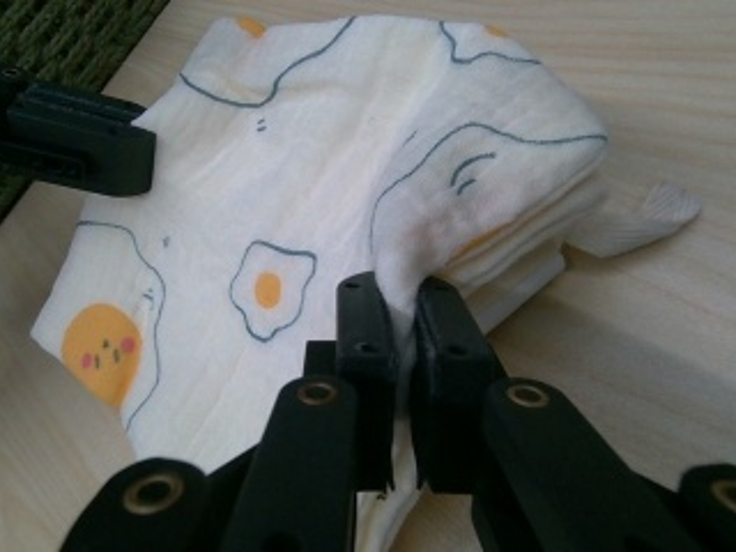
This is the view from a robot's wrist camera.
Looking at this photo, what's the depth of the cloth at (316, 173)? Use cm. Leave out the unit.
12.5
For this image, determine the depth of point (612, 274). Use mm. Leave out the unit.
131
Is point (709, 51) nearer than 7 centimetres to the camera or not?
No
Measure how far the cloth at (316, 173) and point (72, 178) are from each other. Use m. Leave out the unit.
0.087
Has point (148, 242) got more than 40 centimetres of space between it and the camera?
No
